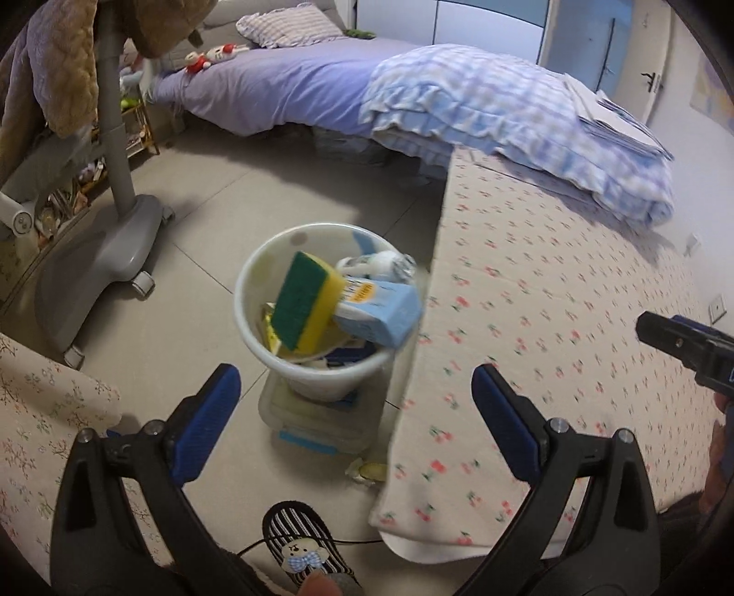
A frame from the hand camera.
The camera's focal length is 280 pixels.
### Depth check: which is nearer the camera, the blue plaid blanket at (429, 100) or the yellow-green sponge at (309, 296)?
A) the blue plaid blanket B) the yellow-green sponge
B

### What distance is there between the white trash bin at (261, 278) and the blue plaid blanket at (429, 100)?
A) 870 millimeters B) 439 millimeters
B

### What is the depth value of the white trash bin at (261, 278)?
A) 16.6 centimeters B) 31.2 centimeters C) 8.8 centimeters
B

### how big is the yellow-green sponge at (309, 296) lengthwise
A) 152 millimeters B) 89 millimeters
B

